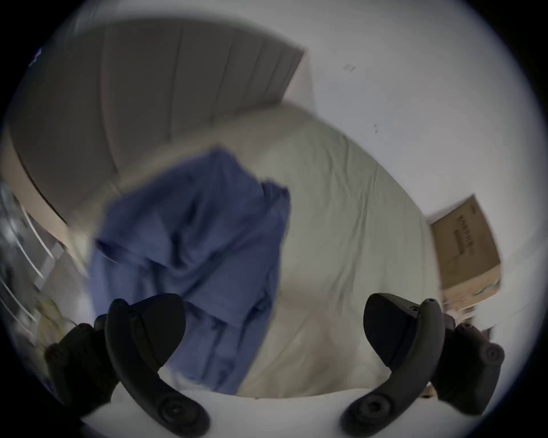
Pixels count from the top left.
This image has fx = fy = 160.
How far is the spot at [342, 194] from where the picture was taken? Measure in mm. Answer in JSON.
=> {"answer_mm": 462}
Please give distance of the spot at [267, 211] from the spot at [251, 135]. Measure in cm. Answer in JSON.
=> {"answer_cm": 25}
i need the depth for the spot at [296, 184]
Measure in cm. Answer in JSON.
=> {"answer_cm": 39}
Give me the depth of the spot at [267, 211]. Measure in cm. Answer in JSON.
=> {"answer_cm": 31}
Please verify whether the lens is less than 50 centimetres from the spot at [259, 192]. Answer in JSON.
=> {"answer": true}
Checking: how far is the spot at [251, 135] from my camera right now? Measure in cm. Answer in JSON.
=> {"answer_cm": 42}
